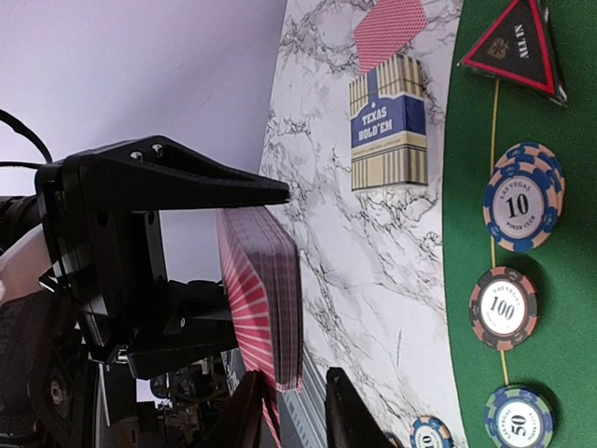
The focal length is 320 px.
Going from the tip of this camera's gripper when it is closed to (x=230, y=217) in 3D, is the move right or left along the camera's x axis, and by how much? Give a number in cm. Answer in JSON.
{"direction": "left", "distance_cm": 2.2}

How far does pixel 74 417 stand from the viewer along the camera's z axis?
6.8 cm

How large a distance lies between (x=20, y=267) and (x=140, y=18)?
0.492 meters

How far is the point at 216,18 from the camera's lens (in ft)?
1.466

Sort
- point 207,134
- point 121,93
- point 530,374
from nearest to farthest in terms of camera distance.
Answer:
1. point 530,374
2. point 121,93
3. point 207,134

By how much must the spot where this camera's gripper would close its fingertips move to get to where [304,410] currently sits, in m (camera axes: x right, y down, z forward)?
(0.016, 0.187, 0.267)

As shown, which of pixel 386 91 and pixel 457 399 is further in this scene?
pixel 386 91

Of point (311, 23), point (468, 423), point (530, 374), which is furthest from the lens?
point (311, 23)

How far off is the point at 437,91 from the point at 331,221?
0.168 m

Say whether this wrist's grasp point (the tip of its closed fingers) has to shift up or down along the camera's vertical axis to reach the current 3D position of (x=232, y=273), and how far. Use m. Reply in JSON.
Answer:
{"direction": "up", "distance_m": 0.032}

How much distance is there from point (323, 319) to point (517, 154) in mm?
253

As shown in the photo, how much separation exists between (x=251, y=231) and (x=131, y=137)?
51.4 centimetres

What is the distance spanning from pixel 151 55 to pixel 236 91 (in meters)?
0.161

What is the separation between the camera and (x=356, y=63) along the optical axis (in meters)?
0.267

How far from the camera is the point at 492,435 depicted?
0.119m

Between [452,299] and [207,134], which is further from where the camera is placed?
[207,134]

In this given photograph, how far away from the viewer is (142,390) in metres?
2.775

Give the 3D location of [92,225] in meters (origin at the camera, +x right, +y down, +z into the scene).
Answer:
(-0.076, 0.001, 0.107)

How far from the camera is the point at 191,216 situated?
0.625 metres

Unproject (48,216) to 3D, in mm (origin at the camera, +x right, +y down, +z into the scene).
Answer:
(-98, -2, 104)

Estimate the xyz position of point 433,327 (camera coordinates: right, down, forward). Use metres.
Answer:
(0.091, 0.067, 0.184)

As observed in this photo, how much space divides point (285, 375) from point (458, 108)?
0.167 m

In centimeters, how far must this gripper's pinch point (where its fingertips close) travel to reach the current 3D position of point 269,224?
5.3

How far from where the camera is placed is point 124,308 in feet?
0.444

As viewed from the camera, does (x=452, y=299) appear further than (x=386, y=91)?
No

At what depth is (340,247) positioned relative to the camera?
29.8cm

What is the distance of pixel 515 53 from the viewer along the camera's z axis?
11.3cm
